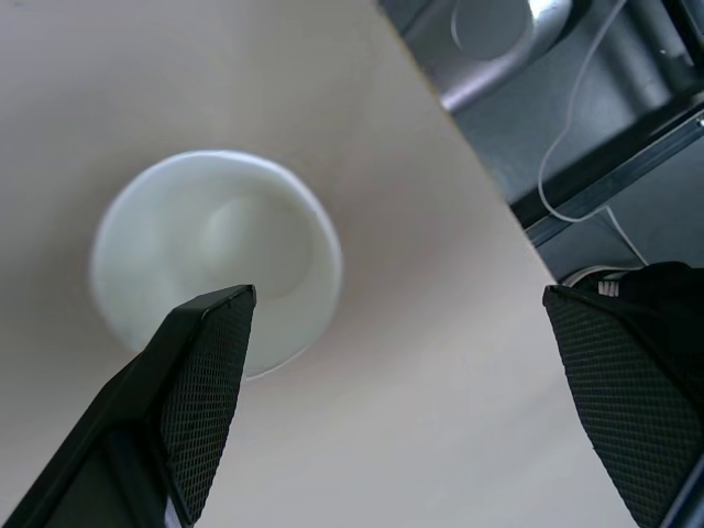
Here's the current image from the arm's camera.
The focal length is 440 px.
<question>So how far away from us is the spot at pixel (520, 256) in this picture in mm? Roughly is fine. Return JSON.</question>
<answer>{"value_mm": 227}</answer>
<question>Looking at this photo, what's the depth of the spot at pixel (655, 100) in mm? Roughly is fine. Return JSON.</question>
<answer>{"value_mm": 975}</answer>
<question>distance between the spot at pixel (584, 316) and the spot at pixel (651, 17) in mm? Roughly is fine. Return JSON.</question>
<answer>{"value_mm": 1171}</answer>
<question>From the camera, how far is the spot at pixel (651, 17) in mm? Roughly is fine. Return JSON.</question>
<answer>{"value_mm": 926}</answer>
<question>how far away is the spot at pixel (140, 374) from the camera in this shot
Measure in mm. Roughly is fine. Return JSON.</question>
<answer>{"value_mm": 63}</answer>
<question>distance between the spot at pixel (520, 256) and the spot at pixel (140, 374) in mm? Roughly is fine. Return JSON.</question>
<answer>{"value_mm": 204}</answer>
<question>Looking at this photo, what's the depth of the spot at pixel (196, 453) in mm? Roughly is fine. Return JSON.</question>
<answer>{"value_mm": 69}</answer>
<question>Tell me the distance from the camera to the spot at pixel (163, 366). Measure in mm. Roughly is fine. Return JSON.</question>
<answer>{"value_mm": 64}</answer>
